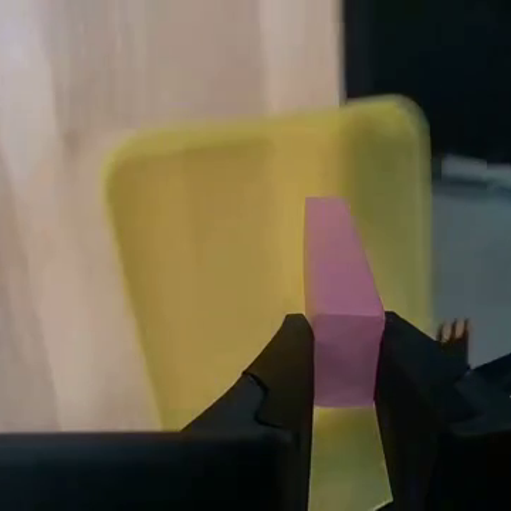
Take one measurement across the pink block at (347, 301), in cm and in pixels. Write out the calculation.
True size ≈ 1.6 cm
Edge pixels: (305, 305), (380, 298)
Apparent size = √((380 − 305)² + (305 − 298)²) = 75 px
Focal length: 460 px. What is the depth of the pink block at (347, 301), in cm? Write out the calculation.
Distance = focal length × true size ÷ apparent size = 460 × 1.6 ÷ 75 = 9.8 cm
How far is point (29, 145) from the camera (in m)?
0.178
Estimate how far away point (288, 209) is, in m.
0.237
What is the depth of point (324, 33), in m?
0.227
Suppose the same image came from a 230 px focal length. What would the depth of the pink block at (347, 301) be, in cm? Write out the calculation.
Distance = focal length × true size ÷ apparent size = 230 × 1.6 ÷ 75 = 4.9 cm
